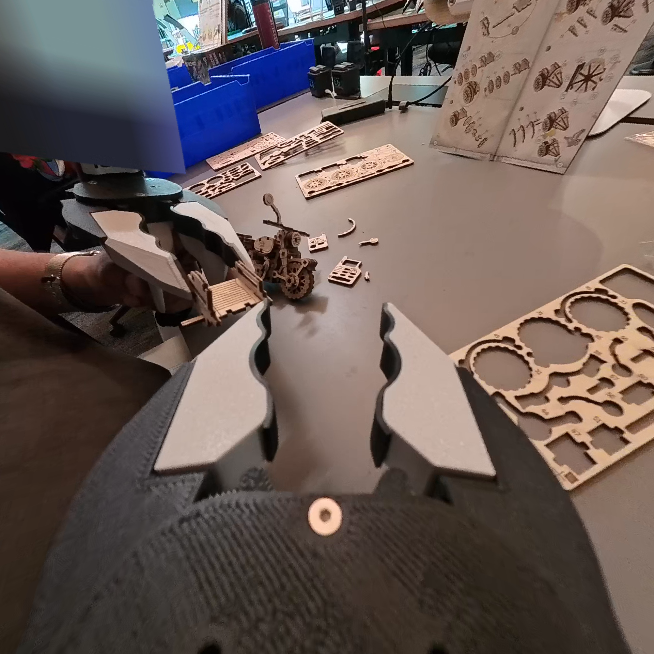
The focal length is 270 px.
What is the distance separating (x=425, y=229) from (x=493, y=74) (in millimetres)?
216

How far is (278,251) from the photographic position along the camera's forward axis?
10.31 inches

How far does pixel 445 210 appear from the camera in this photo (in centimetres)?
31.0

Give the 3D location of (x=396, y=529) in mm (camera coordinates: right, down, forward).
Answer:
(12, 36, 48)

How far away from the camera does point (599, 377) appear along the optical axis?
16.4cm

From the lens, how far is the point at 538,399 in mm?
166

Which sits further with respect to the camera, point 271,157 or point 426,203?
point 271,157

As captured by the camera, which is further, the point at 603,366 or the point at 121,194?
the point at 121,194

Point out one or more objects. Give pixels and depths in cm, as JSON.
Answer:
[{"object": "part-built wooden motorcycle", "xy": [283, 258], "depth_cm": 25.3}, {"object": "sub-assembly", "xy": [232, 295], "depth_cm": 16.1}, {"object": "emptied punch-out sheet", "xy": [573, 371], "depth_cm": 17.0}]

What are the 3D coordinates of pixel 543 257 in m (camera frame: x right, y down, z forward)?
(0.186, -0.060, 0.236)

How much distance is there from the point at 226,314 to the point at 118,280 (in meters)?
0.15

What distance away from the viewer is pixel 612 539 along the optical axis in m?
0.12

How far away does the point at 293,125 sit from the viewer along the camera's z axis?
0.65 meters

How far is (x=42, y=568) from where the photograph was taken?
13.7cm

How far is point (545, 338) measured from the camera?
190 mm

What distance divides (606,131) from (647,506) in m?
0.44

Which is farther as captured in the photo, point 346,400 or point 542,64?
point 542,64

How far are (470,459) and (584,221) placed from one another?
30.7 cm
